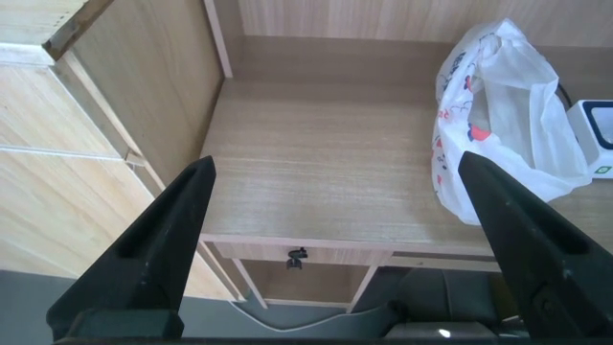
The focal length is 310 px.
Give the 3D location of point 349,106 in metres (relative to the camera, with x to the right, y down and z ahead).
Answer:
(0.080, -0.133, 0.583)

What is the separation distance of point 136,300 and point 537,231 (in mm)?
105

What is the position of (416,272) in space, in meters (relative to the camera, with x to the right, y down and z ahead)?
(0.391, 0.328, 1.124)

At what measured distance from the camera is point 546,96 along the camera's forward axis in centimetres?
49.3

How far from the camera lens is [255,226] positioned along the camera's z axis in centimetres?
44.7

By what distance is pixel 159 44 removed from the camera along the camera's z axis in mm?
408

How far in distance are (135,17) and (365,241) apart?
0.391 m

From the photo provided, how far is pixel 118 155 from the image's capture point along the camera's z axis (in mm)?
373

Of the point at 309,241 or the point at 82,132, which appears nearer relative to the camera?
the point at 82,132

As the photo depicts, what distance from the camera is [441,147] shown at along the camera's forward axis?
0.452m

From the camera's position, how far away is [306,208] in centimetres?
46.4

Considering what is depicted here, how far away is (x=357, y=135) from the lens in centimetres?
54.3

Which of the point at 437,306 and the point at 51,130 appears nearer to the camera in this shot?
the point at 51,130

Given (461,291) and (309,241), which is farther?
(461,291)

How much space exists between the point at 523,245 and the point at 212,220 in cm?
41.1

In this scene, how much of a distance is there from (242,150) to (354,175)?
0.608 feet

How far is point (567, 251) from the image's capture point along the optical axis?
8.5cm
